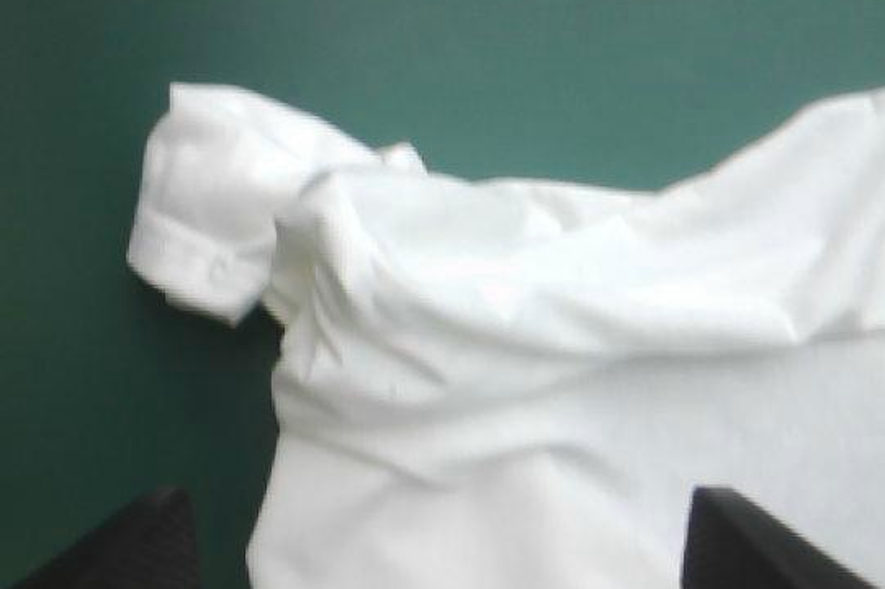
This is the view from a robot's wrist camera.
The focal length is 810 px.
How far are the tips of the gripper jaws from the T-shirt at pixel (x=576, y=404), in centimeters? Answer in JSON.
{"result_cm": 20.5}
